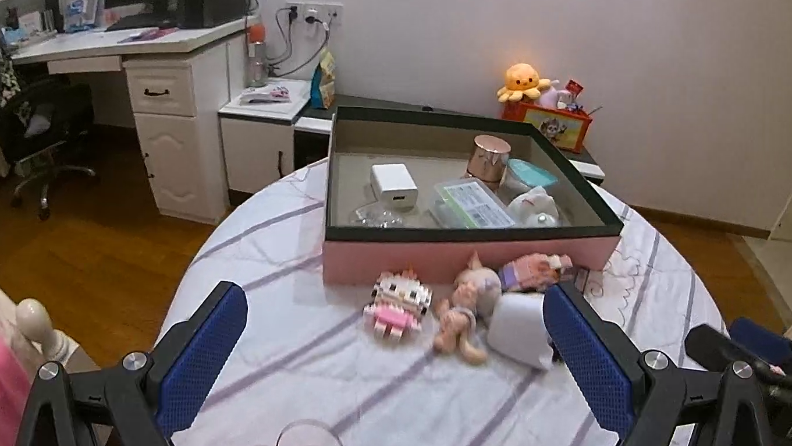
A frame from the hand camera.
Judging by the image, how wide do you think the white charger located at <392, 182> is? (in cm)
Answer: Approx. 4.5 centimetres.
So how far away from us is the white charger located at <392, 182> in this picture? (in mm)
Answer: Approx. 368 millimetres.
